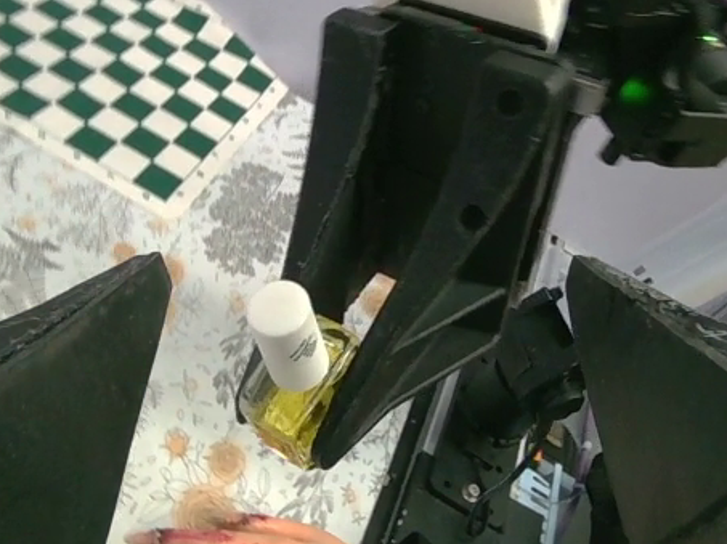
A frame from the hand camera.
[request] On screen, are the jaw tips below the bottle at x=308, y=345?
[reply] No.
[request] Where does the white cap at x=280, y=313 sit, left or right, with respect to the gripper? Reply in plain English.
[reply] To center on the white cap at x=280, y=313, the arm must translate left.
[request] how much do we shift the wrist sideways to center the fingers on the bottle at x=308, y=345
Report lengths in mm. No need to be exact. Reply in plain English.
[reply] Taken left-right from the claw, the bottle at x=308, y=345 is located 13 mm to the left.
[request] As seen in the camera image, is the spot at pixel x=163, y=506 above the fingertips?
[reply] No.
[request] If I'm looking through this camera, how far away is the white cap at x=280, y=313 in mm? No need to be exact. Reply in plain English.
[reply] The white cap at x=280, y=313 appears at a camera distance of 164 mm.
